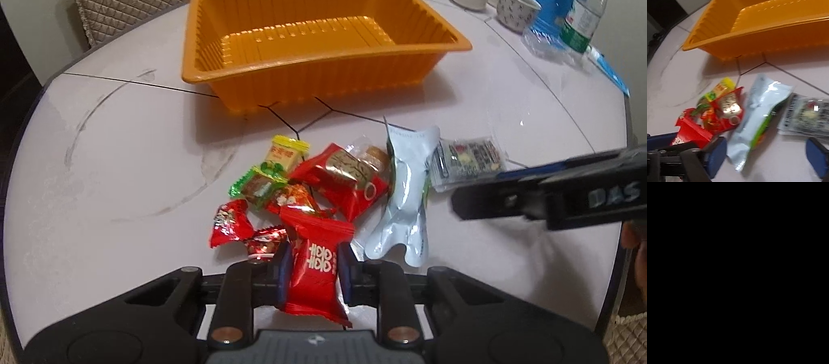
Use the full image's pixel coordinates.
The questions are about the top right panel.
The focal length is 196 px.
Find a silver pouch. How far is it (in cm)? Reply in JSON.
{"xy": [758, 119], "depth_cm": 21.0}
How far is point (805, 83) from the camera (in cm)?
24.6
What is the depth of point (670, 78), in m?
0.405
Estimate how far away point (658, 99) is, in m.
0.386
